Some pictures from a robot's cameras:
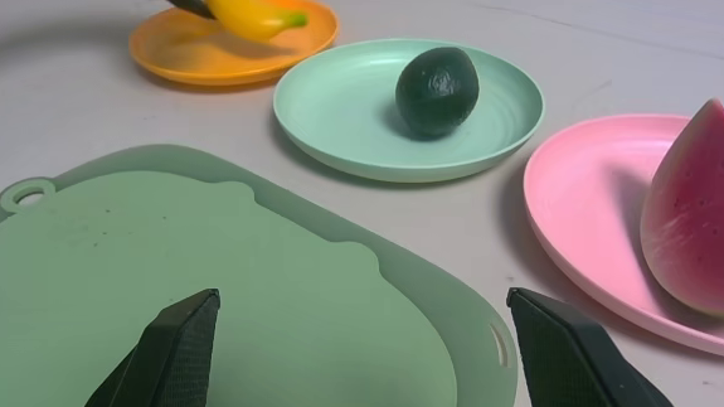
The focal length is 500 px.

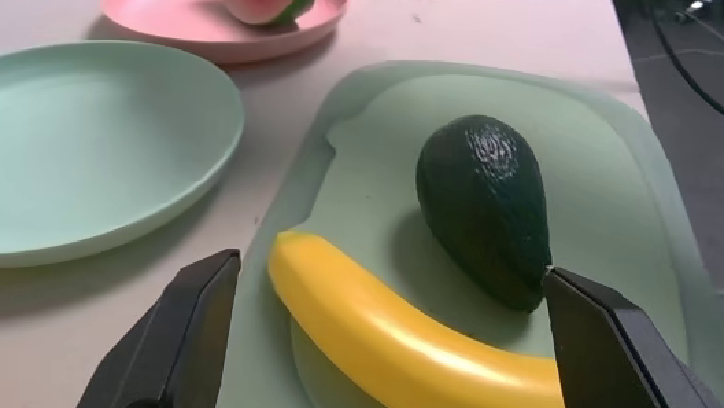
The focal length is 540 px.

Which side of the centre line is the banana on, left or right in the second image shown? Right
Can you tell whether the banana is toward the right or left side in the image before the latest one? Left
